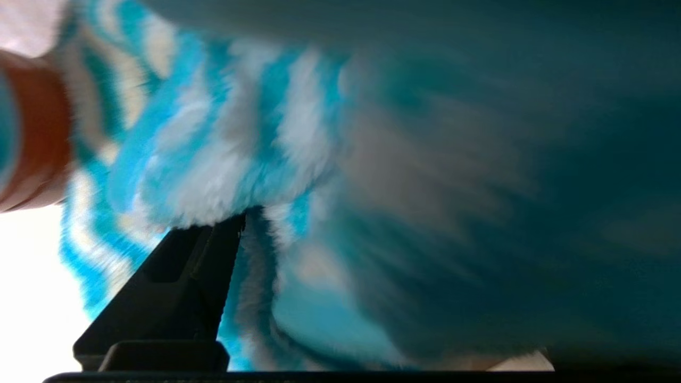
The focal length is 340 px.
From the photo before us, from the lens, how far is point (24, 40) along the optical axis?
0.516ft

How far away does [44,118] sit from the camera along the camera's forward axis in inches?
5.10

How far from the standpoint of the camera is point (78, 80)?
5.18 inches

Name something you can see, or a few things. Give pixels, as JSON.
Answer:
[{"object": "cloth", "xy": [229, 154]}]

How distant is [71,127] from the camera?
136 millimetres

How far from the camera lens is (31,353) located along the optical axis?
6.84 inches

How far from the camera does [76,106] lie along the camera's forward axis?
0.13 metres

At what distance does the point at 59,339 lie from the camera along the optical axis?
0.17 metres

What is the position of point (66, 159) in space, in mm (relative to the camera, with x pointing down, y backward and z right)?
(-14, -137, -111)

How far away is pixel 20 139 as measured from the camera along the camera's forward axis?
12.3cm
